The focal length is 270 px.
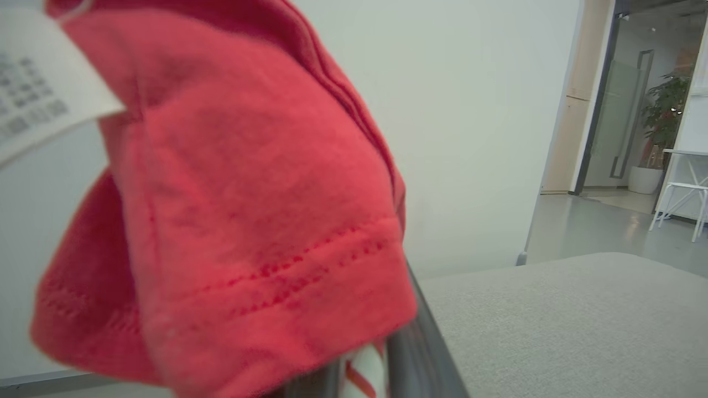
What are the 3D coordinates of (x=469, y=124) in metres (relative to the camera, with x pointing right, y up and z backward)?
(0.350, 0.220, -0.804)

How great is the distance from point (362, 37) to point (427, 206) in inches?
19.41

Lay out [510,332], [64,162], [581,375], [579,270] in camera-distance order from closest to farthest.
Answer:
[581,375] → [510,332] → [64,162] → [579,270]

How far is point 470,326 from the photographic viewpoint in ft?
1.317

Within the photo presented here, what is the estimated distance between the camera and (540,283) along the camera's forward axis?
1.759ft

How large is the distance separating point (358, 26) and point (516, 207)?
803mm

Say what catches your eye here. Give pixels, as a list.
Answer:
- striped garment [237,221]

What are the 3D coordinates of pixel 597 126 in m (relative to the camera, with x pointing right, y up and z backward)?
(3.122, 0.920, -3.330)

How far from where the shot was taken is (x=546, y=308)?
1.510ft

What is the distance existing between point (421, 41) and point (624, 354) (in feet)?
2.404

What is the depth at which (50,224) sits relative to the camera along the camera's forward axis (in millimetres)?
513

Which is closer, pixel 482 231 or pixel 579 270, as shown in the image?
pixel 579 270

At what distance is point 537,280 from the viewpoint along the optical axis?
1.800 feet

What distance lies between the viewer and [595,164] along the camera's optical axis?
11.445 feet

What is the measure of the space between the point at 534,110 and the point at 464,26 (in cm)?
38.2

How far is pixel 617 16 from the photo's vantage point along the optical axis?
2975mm

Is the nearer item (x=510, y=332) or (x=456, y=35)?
(x=510, y=332)

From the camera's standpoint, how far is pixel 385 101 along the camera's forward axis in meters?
0.694
